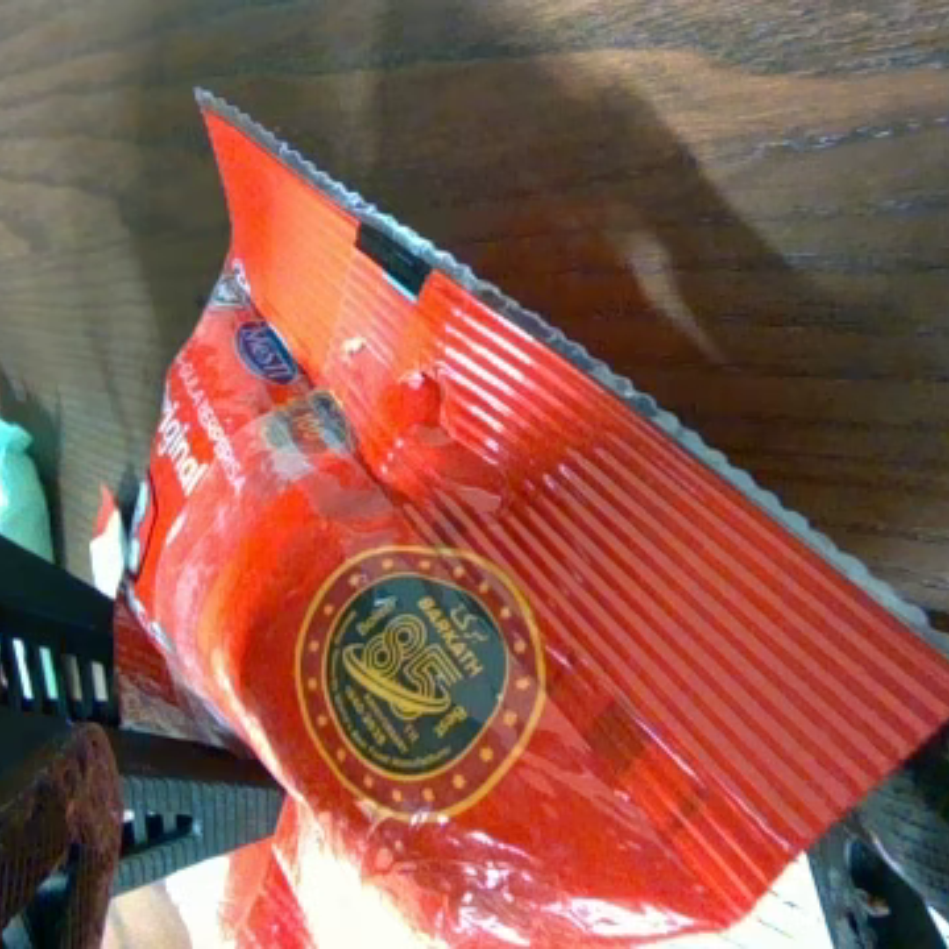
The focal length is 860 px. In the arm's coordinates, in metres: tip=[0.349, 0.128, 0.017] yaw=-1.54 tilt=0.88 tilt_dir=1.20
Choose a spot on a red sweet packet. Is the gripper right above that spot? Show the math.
Red sweet packet: pixel (570, 681)
Going straight down, the gripper lands at: (449, 779)
Error right in the picture: about 0.009 m
Error up in the picture: about 0.013 m
Picture right, in the arm's axes = (cos(yaw), sin(yaw)) = (cos(-1.54), sin(-1.54)) = (0.031, -1.000)
Picture up, in the arm's axes = (-sin(yaw), cos(yaw)) = (1.000, 0.031)
Move = error right * picture right + error up * picture up = 0.009 * (0.031, -1.000) + 0.013 * (1.000, 0.031) = (0.013, -0.009) m
Target = tip + move = (0.349, 0.128) + (0.013, -0.009) = (0.362, 0.119) m
Length of the move = sqrt(0.013^2 + (-0.009)^2) = 0.016 m
Lined up (within 0.02 m)? 0.016 < 0.02, so yes
